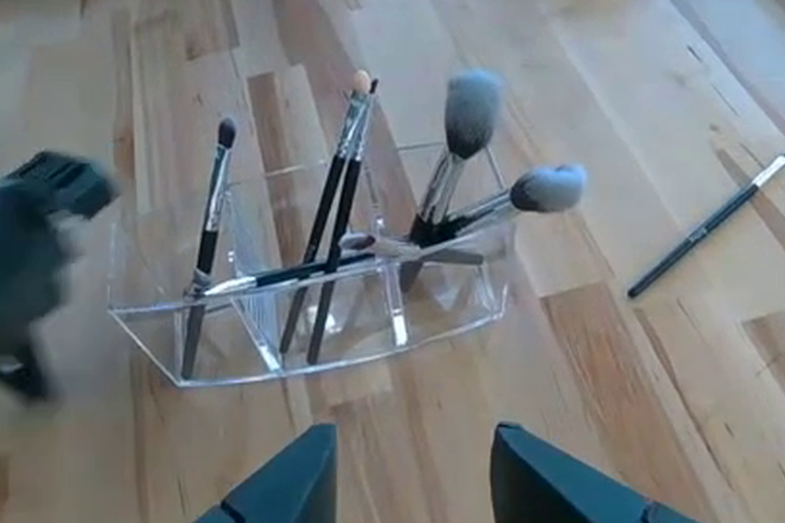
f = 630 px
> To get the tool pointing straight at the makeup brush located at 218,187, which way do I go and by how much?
You'd go 0.079 m left and 0.021 m up.
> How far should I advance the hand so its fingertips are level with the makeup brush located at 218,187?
Roughly 0.203 m ahead of the tips.
